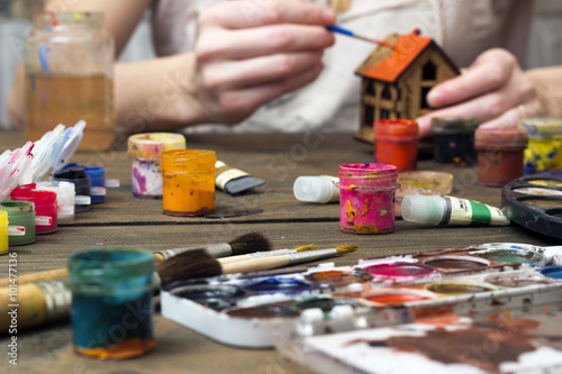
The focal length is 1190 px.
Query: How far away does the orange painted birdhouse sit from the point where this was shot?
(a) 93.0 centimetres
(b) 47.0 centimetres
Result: a
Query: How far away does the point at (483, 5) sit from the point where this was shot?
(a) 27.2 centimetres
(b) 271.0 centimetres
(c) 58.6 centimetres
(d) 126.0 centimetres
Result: d
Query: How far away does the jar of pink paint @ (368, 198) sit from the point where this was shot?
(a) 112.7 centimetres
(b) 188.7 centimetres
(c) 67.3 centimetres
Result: c
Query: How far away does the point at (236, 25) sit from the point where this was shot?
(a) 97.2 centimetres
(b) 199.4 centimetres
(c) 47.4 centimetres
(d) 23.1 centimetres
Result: a
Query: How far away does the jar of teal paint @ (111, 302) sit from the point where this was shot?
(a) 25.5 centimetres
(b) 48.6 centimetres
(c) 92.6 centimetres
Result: b
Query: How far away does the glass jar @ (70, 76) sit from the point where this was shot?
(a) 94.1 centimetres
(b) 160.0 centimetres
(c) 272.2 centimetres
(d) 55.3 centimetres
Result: a
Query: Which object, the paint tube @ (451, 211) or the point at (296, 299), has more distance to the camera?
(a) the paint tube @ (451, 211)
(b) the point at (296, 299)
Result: a
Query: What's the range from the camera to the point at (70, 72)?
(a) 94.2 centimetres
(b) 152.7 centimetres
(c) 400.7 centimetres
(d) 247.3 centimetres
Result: a
